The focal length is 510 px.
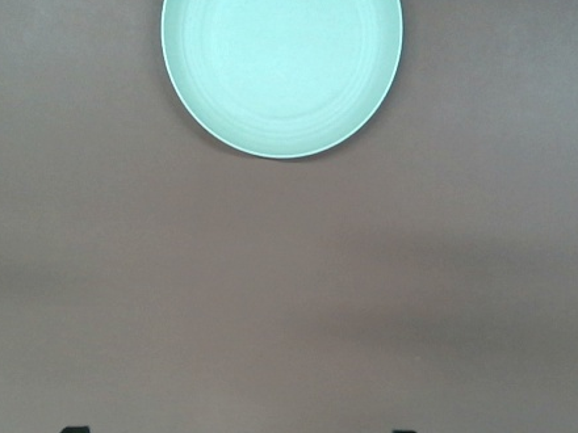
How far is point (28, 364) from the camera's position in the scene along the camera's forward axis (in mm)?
575

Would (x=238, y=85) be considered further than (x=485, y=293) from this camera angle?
No

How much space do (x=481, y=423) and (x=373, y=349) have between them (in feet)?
0.56

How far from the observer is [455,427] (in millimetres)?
608

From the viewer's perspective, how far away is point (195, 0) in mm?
492

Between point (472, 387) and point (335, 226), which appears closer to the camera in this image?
point (335, 226)

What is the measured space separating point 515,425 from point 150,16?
621 millimetres

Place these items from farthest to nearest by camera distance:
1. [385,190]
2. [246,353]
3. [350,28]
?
[246,353] → [385,190] → [350,28]

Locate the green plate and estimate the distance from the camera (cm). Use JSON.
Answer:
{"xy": [281, 45], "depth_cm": 50.9}

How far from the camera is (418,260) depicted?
0.56 metres

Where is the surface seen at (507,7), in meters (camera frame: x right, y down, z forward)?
(0.212, -0.202, 0.511)

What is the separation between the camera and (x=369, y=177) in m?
0.54

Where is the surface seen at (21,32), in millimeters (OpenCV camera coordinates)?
(-261, -179, 502)

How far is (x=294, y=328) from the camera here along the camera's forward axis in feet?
1.89

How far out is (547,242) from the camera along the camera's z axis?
0.56m

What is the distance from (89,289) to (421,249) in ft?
1.21

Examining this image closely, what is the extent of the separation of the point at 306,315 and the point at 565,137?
33.2 centimetres

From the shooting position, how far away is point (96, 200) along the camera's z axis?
538 mm
